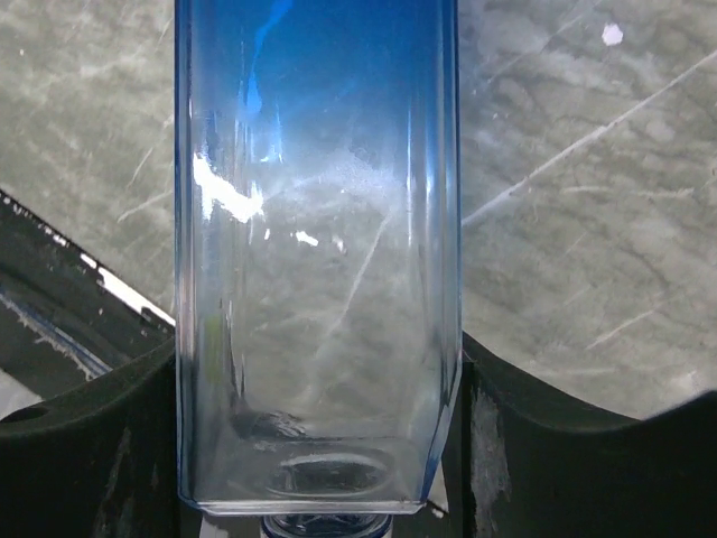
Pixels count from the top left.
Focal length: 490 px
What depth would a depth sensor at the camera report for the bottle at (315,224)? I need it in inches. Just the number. 4.0
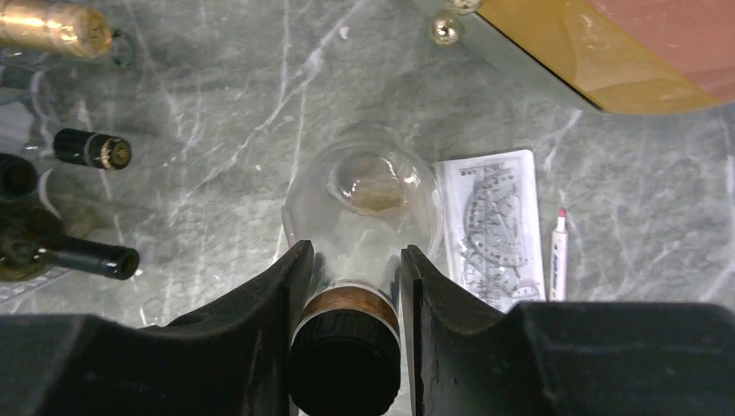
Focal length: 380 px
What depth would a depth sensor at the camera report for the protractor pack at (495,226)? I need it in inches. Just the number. 13.1
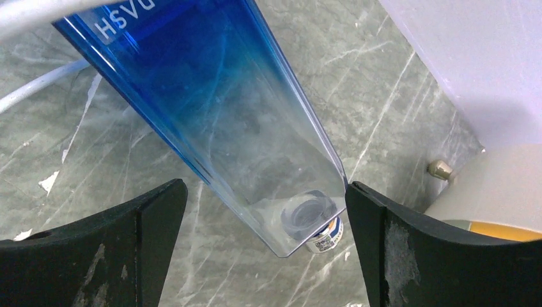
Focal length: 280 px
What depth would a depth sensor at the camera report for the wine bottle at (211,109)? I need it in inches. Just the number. 4.3
